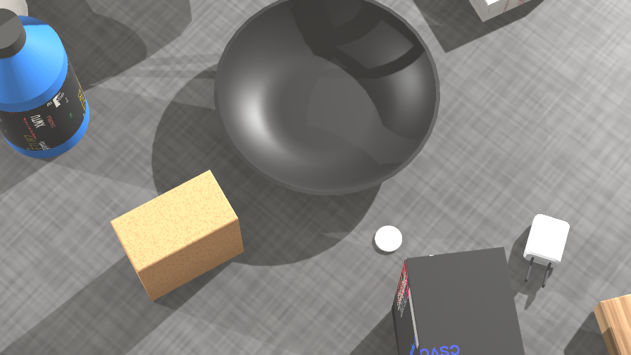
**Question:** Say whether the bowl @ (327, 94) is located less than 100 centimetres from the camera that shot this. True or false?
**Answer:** true

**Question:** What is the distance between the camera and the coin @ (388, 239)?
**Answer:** roughly 81.5 centimetres

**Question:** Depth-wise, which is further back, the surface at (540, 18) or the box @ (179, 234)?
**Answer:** the surface at (540, 18)

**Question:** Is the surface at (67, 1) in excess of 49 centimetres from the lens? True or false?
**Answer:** true

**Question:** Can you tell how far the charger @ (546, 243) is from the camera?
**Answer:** roughly 79.9 centimetres

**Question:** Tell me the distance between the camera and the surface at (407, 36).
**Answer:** roughly 84.6 centimetres

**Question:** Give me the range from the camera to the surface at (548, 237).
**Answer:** roughly 80.0 centimetres

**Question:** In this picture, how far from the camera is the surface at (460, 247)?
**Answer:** roughly 81.5 centimetres

